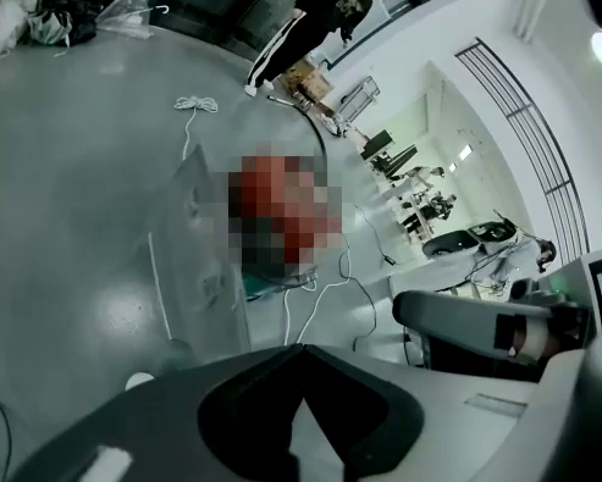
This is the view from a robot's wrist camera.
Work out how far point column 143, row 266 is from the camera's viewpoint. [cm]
43.5 cm
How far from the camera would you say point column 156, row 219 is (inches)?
20.4 in
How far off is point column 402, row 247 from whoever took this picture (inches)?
110.0 in
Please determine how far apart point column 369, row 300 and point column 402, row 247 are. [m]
1.962 m
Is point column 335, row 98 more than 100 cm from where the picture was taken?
Yes
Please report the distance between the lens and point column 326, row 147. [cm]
210.7 cm
